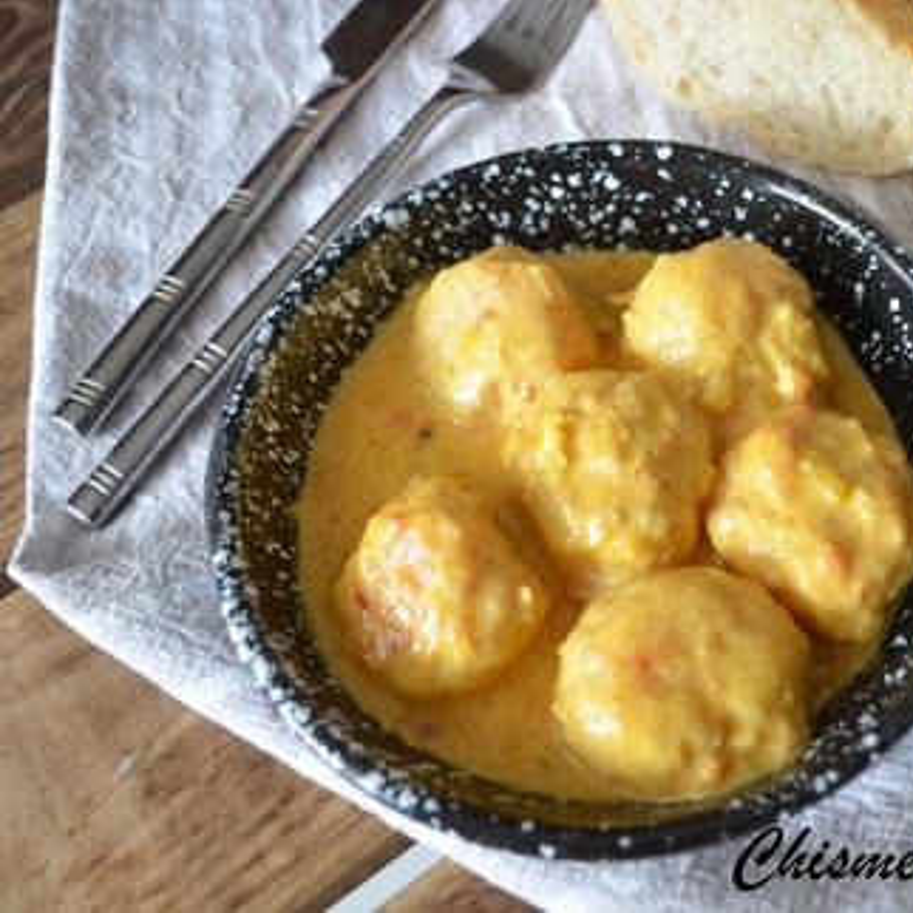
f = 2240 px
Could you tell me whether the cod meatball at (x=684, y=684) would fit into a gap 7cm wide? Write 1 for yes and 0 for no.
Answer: 1
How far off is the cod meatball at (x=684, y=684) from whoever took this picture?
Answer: Around 40.6cm
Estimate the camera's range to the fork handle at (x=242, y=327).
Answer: Around 50.0cm
